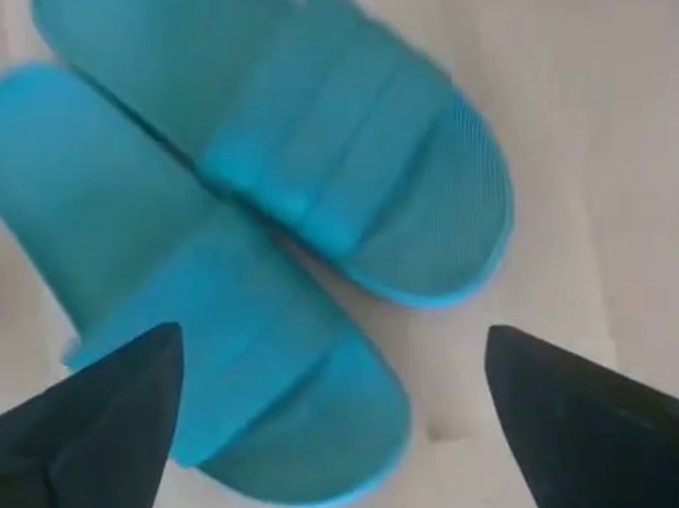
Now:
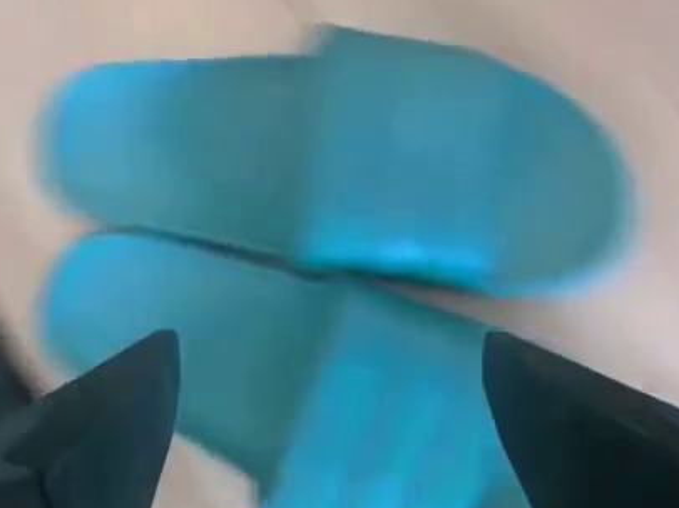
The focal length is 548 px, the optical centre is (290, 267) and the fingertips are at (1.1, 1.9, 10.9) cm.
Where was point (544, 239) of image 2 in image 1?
[412, 246]
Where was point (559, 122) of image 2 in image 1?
[474, 158]
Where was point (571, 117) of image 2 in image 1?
[486, 158]
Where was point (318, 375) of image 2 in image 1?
[168, 264]
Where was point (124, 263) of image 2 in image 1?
[60, 101]
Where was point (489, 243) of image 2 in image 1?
[364, 227]
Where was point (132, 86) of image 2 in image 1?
out of view
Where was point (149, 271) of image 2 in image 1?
[78, 118]
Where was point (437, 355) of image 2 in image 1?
[273, 295]
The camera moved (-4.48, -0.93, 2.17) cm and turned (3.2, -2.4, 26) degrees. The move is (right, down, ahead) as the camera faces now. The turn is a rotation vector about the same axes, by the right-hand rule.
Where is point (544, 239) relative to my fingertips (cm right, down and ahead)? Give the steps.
In image 1: (412, 246)
Lens distortion: small
Without the rotation = (412, 246) rotated by (-3.2, 2.4, -26) degrees = (420, 219)
Shift in x = 420 - 544 = -124 px
Pixels from centre = 420 - 290 = 130 px
Depth = (focal length × move right - pixels from centre × move ahead) / shift = (548 × (-4.48) - 130 × 2.17) / (-124) = (-2455.04 - 282.1) / (-124) = -2737.14 / (-124) = 22.1 cm
Right of the camera = (x - centre x) × depth / focal length = (544 - 290) × 22.1 / 548 = 10.2 cm
Down from the camera = (y - centre y) × depth / focal length = (239 - 267) × 22.1 / 548 = -1.1 cm
From the fingertips = (right, down, depth) - fingertips = (10.2, -1.1, 22.1) - (1.1, 1.9, 10.9) = (9.1, -3.0, 11.2) cm
If I closed now, would that point be between the fingertips? no
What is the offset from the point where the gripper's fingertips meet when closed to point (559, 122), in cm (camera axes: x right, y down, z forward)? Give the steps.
In image 1: (474, 158)
Lens distortion: small
Without the rotation = (474, 158) rotated by (-3.2, 2.4, -26) degrees = (436, 113)
Shift in x = 436 - 559 = -123 px
Pixels from centre = 436 - 290 = 146 px
Depth = (focal length × move right - pixels from centre × move ahead) / shift = (548 × (-4.48) - 146 × 2.17) / (-123) = (-2455.04 - 316.82) / (-123) = -2771.86 / (-123) = 22.5 cm
Right of the camera = (x - centre x) × depth / focal length = (559 - 290) × 22.5 / 548 = 11.0 cm
Down from the camera = (y - centre y) × depth / focal length = (122 - 267) × 22.5 / 548 = -6.0 cm
From the fingertips = (right, down, depth) - fingertips = (11.0, -6.0, 22.5) - (1.1, 1.9, 10.9) = (9.9, -7.9, 11.6) cm
If I closed now, would that point be between the fingertips? no
